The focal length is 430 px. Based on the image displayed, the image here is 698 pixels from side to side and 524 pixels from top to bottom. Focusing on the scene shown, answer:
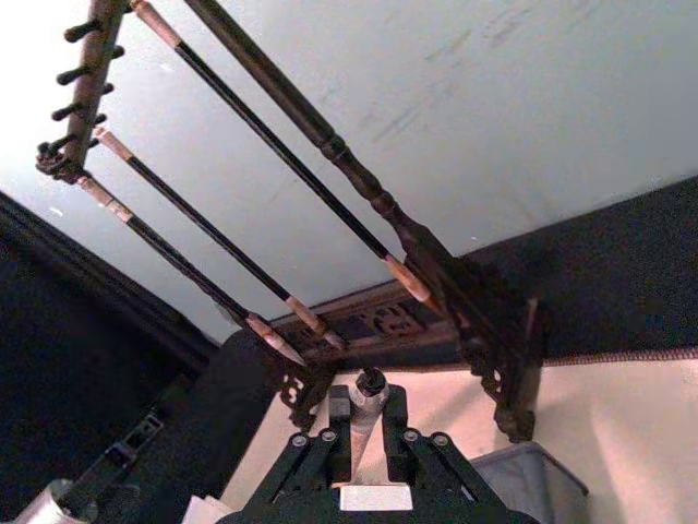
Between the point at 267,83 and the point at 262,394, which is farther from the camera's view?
the point at 262,394

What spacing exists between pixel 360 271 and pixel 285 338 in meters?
0.192

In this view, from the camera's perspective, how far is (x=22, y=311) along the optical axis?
0.906 metres

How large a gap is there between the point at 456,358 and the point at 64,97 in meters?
0.622

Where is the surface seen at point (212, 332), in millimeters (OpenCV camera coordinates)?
(-335, 175, 1070)

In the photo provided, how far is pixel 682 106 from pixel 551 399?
0.702 feet

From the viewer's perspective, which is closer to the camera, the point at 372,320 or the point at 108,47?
the point at 108,47

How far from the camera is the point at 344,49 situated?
14.21 inches

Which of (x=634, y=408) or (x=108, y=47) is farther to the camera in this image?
(x=108, y=47)

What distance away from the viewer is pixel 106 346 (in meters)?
0.980

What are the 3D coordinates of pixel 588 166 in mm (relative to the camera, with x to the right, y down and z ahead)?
(195, -77, 343)

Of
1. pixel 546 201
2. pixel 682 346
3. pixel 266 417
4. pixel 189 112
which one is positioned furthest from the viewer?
pixel 266 417

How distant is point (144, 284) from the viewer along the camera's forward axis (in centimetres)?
102.0

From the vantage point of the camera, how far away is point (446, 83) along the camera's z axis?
0.345m

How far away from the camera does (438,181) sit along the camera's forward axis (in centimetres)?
42.1

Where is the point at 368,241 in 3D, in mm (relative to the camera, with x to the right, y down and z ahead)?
(12, -12, 249)

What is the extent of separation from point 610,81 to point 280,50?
268 millimetres

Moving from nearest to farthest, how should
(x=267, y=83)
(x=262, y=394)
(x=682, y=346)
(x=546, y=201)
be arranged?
(x=267, y=83)
(x=682, y=346)
(x=546, y=201)
(x=262, y=394)

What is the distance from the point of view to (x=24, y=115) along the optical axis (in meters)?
0.675

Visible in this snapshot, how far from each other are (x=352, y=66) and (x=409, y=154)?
96mm

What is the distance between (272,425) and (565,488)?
15.16 inches

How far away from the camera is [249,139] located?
1.621ft

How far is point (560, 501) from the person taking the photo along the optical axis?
0.615ft
